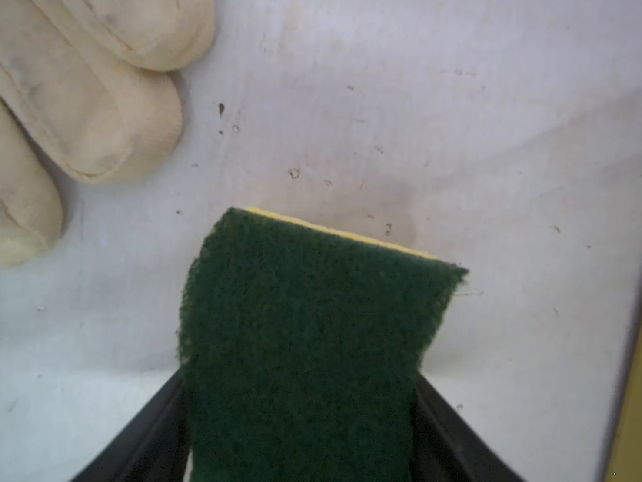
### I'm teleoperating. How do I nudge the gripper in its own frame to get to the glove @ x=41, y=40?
left 7.4 centimetres, then up 9.2 centimetres, then forward 3.4 centimetres

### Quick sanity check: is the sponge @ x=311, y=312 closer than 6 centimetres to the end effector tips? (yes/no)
yes

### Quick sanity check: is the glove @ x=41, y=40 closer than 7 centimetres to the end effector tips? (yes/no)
no

